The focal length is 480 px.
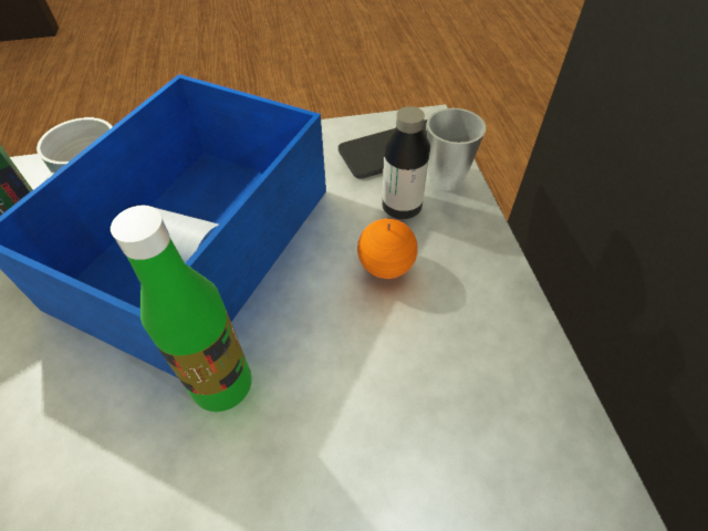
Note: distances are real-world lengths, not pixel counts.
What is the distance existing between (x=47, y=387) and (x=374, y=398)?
0.323 metres

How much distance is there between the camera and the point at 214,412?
46.2 cm

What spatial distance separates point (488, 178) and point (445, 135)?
4.334 feet

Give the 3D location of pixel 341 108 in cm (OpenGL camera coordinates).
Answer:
(-5.7, 70.3, -217.5)

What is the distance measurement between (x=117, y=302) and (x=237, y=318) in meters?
0.149

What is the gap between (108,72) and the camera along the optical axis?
238.1 centimetres

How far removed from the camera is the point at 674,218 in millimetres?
584

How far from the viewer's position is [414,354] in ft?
1.629

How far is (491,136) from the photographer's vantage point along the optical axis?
2.043 m

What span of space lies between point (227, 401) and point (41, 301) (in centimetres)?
22.8

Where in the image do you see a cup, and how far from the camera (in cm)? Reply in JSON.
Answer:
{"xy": [453, 155], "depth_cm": 58.7}

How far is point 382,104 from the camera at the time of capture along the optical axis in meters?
2.193

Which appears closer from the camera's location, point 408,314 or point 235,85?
point 408,314

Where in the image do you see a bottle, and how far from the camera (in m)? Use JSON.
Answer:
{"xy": [405, 165], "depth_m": 0.544}

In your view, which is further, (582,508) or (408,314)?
(408,314)

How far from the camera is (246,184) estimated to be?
0.651 meters

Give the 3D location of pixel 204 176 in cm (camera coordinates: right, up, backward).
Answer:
(-20.5, 12.2, -66.2)

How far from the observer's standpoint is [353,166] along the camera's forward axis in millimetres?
663

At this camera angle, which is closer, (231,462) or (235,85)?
(231,462)
